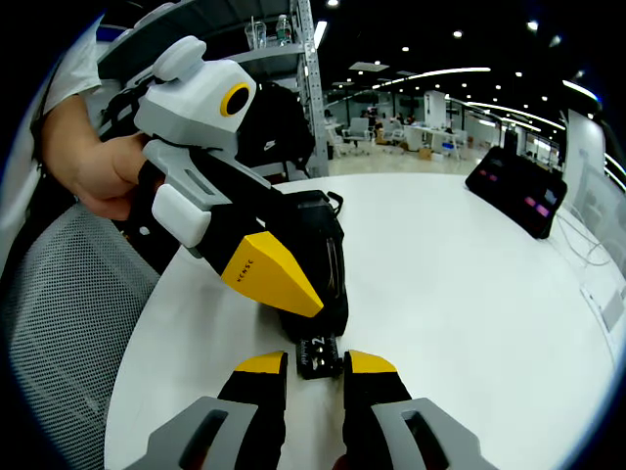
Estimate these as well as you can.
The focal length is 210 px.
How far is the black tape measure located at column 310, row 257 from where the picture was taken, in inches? The camera is 5.0 in from the black tape measure located at column 310, row 257.
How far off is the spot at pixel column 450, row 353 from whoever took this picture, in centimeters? Estimated at 11.5 cm.
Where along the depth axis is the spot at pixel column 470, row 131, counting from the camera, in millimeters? About 3764 mm.
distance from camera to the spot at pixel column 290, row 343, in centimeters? Estimated at 14.6 cm.
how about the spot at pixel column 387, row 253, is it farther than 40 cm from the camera No
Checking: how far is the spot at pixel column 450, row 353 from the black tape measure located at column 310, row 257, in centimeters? Straight line: 12.6 cm.
